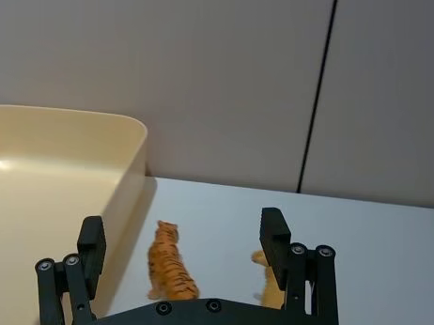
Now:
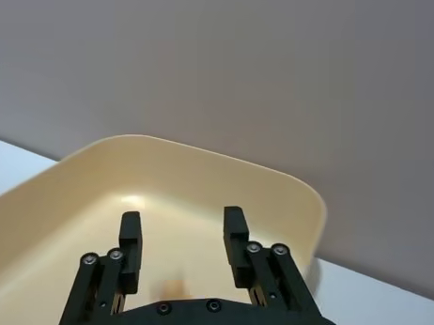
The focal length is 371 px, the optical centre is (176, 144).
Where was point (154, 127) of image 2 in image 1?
[8, 97]
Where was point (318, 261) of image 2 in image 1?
[155, 179]
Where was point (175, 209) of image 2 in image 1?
[38, 165]
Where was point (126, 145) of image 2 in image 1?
out of view
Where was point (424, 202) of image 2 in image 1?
[211, 117]
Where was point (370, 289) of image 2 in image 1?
[191, 188]
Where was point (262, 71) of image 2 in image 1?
[88, 38]
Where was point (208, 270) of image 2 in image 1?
[71, 200]
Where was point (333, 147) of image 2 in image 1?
[148, 88]
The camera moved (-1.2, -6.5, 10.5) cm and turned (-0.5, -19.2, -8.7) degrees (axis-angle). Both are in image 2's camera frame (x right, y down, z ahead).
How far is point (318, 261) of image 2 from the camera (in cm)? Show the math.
Match in image 1: (155, 179)
Lens distortion: small
With the camera's turn undone = (155, 179) rotated by (0.5, 19.2, 8.7) degrees = (276, 183)
Parallax in y = 183 - 261 = -78 px
Pixels from centre = 183 - 144 = 39 px
Depth = (focal length * move down - pixels from centre * move ahead) / parallax = (371 * (-6.5) - 39 * 10.5) / (-78) = (-2411.5 - 409.5) / (-78) = -2821 / (-78) = 36.2 cm
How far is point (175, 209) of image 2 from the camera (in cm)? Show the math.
Match in image 1: (38, 165)
Lens distortion: small
With the camera's turn undone = (38, 165) rotated by (0.5, 19.2, 8.7) degrees = (167, 150)
Parallax in y = 150 - 209 = -59 px
Pixels from centre = 150 - 144 = 6 px
Depth = (focal length * move down - pixels from centre * move ahead) / parallax = (371 * (-6.5) - 6 * 10.5) / (-59) = (-2411.5 - 63) / (-59) = -2474.5 / (-59) = 41.9 cm
